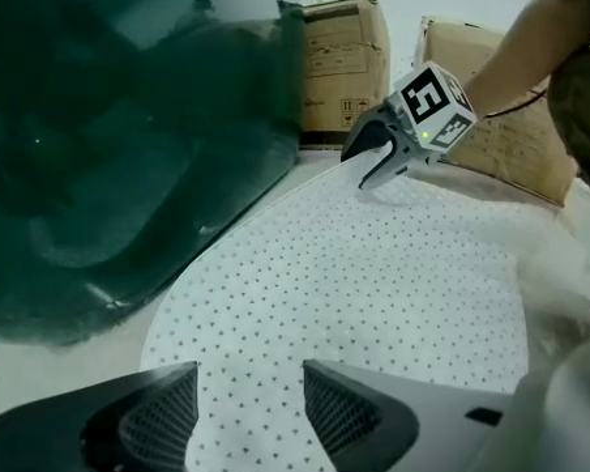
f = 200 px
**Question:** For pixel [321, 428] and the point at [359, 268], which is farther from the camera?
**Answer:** the point at [359, 268]

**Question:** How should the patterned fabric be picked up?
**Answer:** Pinch it gently by an edge and lift slowly so it doesn't bunch up or snag.

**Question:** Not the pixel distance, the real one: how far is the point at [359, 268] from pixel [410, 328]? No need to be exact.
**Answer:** 9 cm

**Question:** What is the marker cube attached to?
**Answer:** The far gripper

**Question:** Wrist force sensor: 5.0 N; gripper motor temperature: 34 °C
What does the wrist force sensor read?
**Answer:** The wrist force sensor reads 5.0 N.

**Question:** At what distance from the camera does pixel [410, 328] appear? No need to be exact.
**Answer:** 18 cm

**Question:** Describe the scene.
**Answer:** A white sheet of fabric with a small dark pattern is spread out in front of a gripper's open jaws. Another gripper, with a black-and-white marker cube on it, is at the fabric's far edge, and a person's arm is beside it. A large, shiny dark green object is on the left, and cardboard boxes are at the back.

